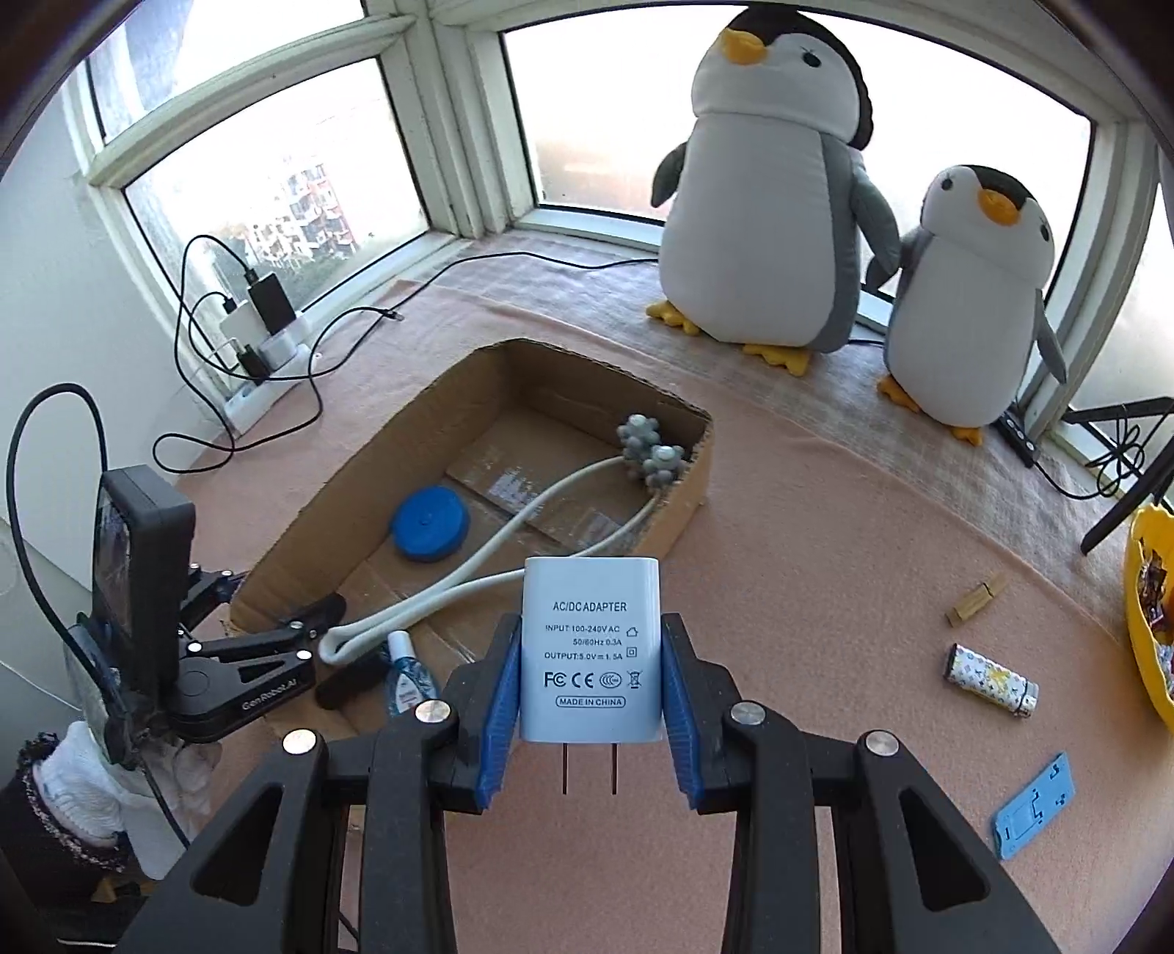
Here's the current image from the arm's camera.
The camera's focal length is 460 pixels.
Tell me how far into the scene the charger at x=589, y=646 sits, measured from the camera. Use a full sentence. From the lens, the charger at x=589, y=646 is about 106 millimetres away.
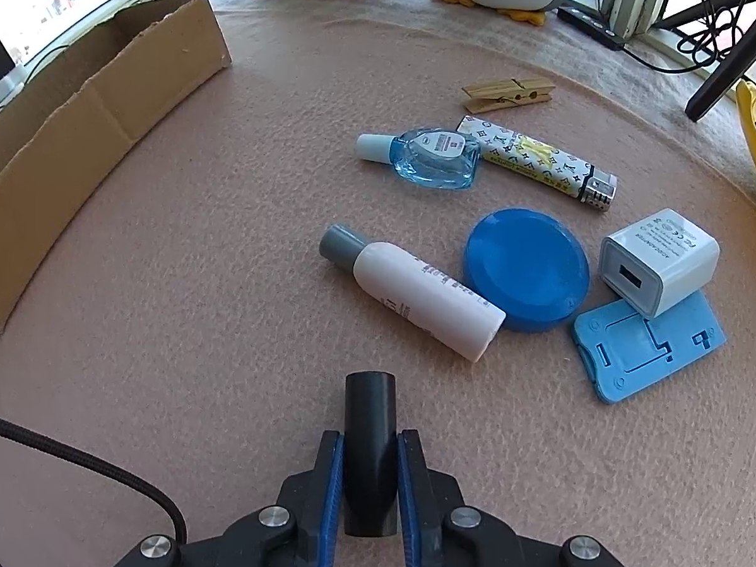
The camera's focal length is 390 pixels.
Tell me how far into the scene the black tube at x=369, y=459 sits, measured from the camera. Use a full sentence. From the lens, the black tube at x=369, y=459 is about 114 millimetres away.
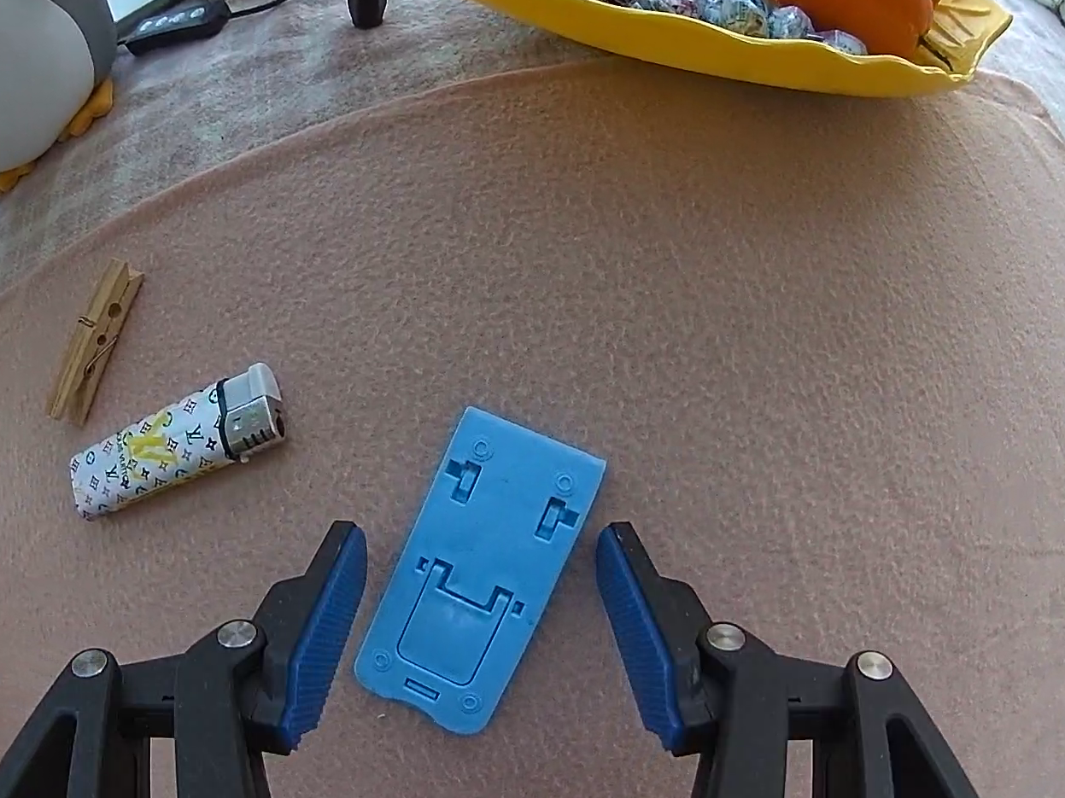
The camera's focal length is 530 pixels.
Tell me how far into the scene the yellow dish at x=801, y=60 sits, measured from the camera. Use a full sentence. From the lens, the yellow dish at x=801, y=60 is about 97 millimetres away.
